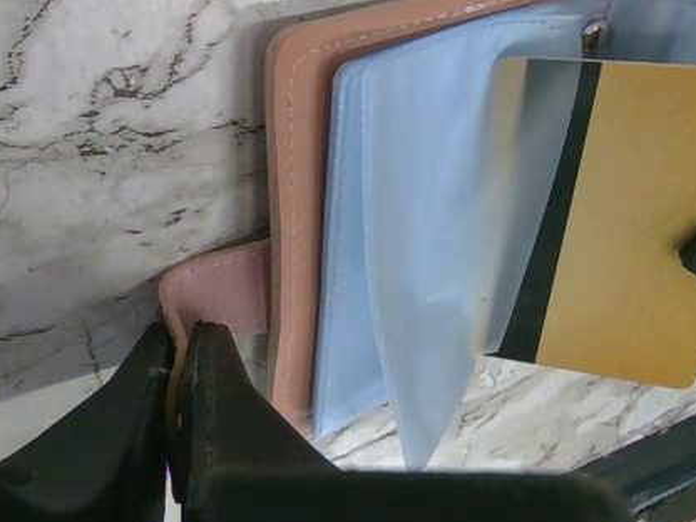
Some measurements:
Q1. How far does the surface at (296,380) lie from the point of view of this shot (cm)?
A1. 17.4 cm

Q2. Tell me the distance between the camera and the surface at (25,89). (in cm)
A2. 10.1 cm

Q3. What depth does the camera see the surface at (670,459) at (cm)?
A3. 39.0 cm

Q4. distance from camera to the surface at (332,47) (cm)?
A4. 12.4 cm

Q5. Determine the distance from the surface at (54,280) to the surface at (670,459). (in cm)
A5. 35.1 cm

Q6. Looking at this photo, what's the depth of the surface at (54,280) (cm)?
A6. 12.4 cm

